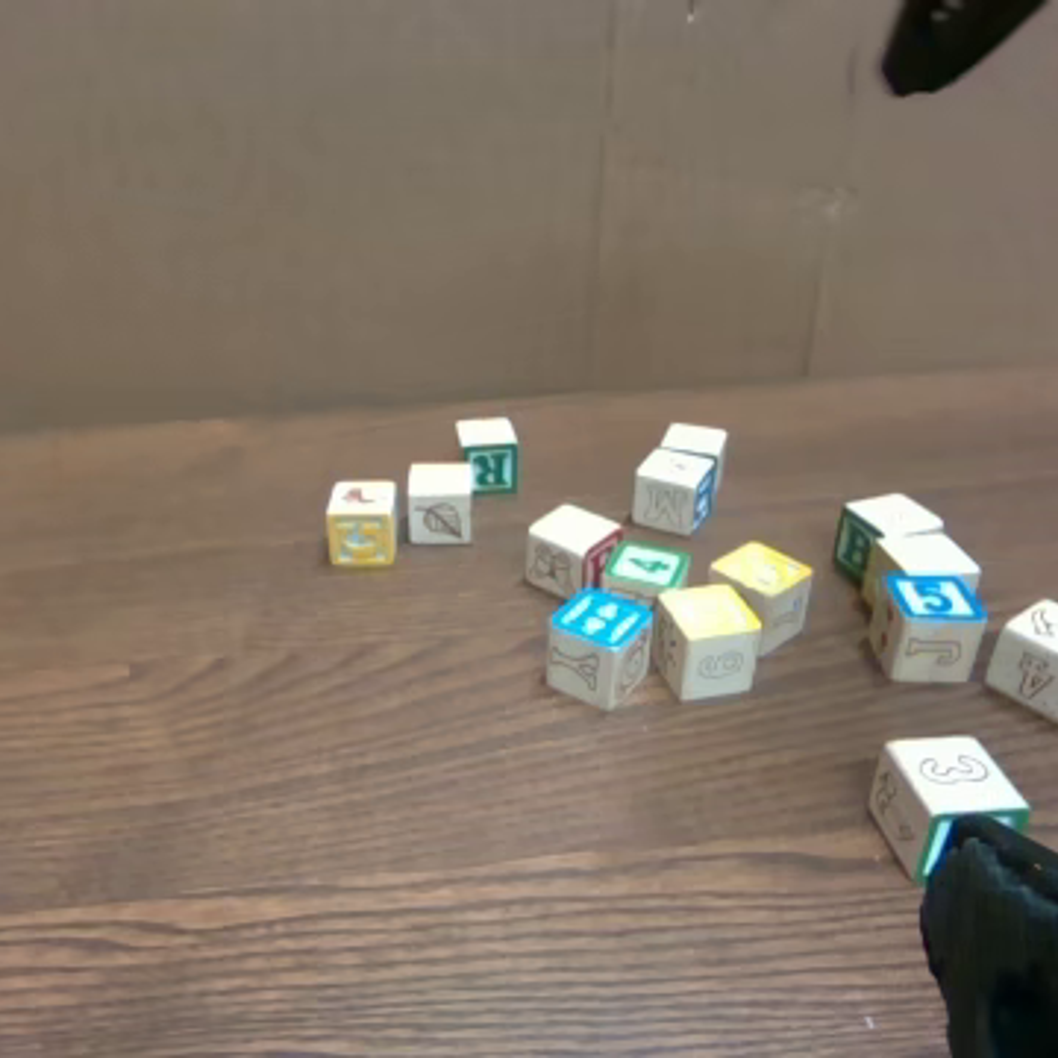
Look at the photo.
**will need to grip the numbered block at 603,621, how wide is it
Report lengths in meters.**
0.040 m

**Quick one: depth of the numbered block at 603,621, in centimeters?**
35.9 cm

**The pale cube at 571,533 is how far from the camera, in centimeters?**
42.0 cm

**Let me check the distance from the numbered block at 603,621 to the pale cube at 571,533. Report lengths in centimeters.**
6.9 cm

